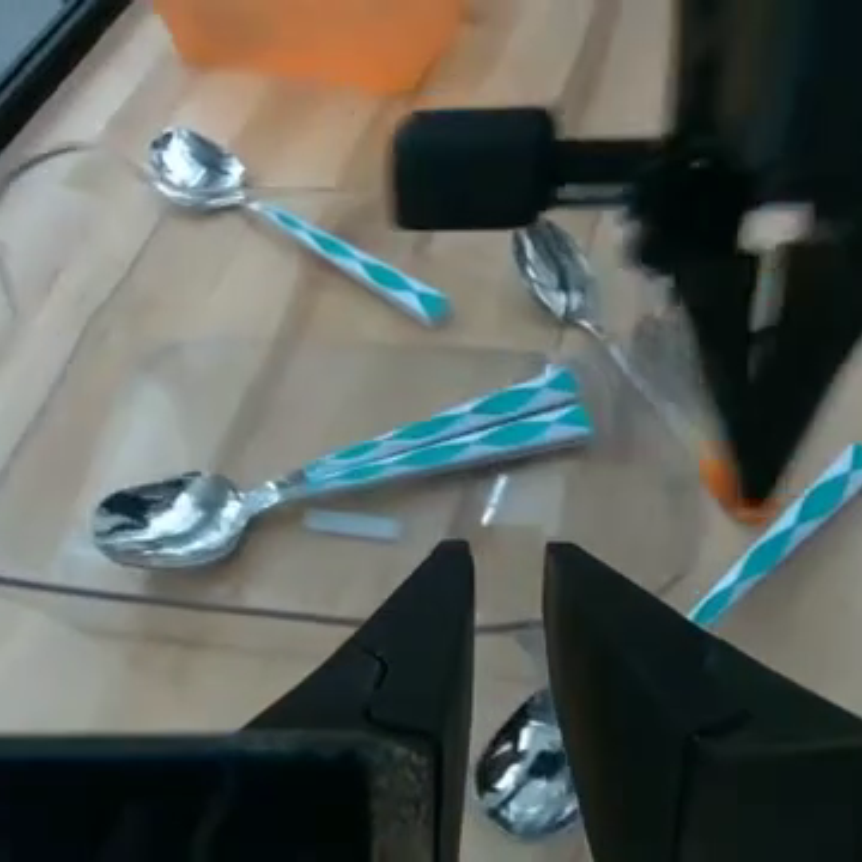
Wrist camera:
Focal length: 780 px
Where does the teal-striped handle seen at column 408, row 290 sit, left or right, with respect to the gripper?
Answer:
left
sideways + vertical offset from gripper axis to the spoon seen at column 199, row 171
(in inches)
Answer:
left: 5.5 inches, then up: 1.9 inches
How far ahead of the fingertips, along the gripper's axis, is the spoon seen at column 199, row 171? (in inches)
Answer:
~13.5 inches
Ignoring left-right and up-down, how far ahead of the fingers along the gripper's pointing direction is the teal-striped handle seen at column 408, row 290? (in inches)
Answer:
~10.9 inches
